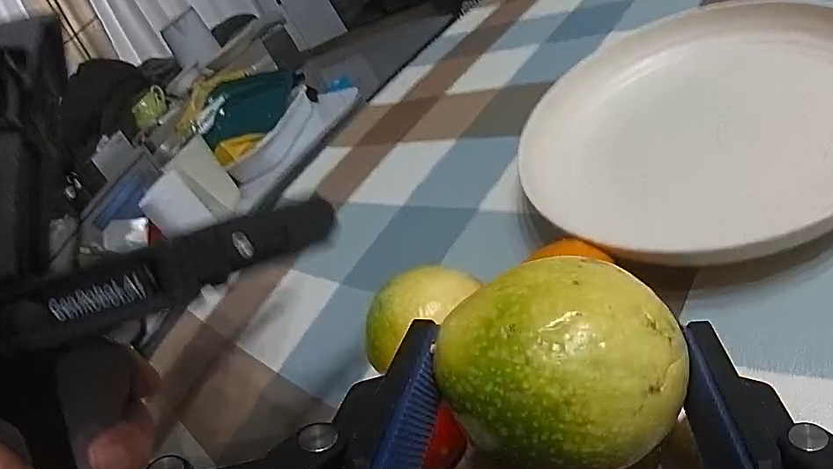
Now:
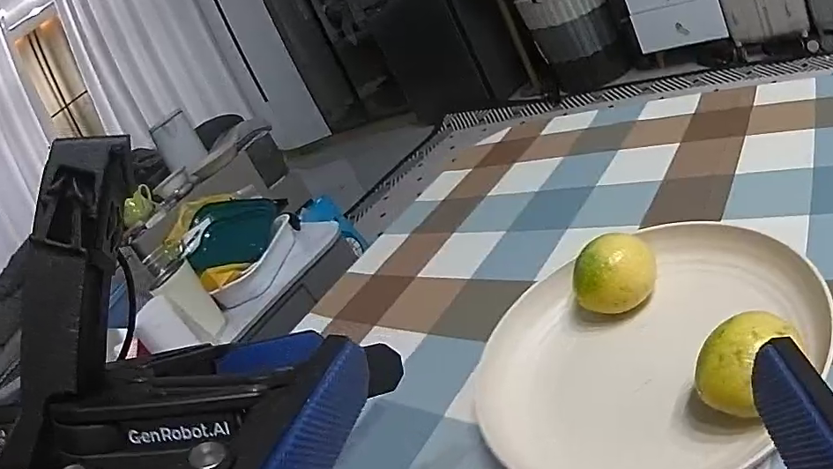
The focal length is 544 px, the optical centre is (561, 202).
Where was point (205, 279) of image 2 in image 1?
[219, 152]
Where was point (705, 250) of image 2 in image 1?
[766, 28]
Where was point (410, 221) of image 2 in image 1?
[434, 54]
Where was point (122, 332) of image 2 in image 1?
[138, 222]
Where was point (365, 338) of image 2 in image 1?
[388, 156]
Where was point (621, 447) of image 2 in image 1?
[695, 211]
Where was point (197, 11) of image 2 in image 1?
out of view
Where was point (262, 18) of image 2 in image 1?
out of view
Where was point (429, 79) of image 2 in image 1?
out of view
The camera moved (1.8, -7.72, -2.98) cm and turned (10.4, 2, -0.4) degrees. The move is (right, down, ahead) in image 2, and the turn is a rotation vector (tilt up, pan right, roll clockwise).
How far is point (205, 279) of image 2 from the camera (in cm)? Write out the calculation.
Match in image 1: (219, 152)
Lens distortion: too large to triangulate
Depth ≈ 76.2 cm
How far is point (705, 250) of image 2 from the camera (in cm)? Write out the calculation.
Match in image 1: (766, 28)
Lens distortion: too large to triangulate
Depth ≈ 33.6 cm
